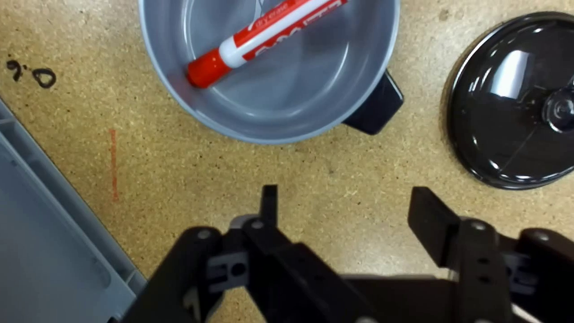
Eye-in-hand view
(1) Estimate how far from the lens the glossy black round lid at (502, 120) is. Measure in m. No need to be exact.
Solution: 0.22
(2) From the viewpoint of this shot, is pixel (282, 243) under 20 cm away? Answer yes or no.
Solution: Yes.
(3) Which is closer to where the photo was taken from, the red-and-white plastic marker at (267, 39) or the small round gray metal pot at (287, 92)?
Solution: red-and-white plastic marker
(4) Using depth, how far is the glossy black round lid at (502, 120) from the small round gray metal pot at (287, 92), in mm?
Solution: 146
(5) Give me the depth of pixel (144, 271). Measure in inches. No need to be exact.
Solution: 10
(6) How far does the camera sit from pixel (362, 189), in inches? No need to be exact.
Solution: 10
